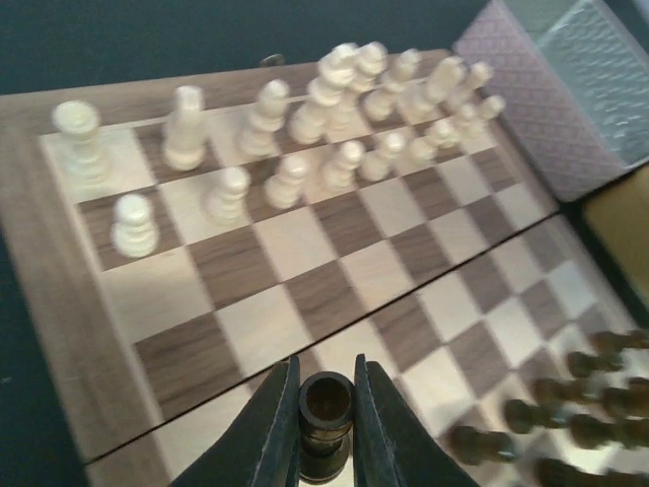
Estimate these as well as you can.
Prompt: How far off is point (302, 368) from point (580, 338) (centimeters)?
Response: approx. 17.1 cm

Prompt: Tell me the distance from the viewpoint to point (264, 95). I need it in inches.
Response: approx. 6.3 in

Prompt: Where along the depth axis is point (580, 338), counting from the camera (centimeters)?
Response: approx. 22.7 cm

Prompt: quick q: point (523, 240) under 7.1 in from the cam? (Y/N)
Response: N

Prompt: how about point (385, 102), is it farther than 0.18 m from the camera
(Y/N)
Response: Y

